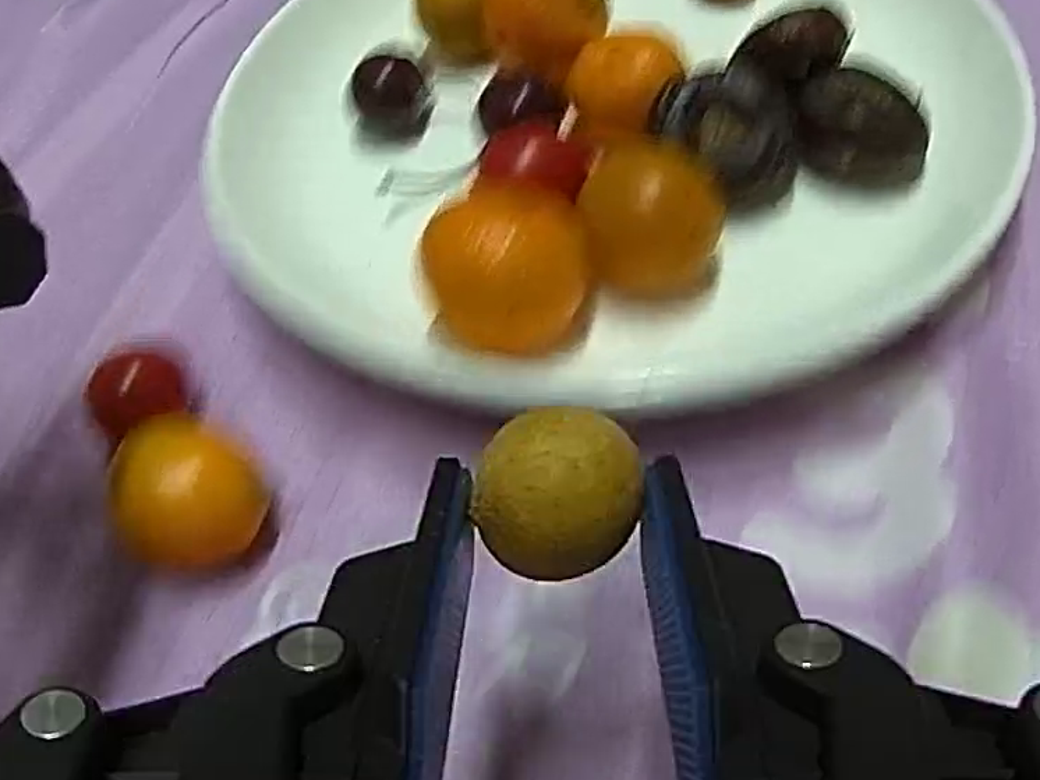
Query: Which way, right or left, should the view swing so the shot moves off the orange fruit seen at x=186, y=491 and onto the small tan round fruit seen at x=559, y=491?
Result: right
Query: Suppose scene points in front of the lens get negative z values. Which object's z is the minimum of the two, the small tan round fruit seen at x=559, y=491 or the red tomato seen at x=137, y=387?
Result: the red tomato
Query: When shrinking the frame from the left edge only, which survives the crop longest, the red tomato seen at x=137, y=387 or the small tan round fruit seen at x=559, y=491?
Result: the small tan round fruit
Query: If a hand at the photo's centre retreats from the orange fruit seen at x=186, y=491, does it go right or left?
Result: right
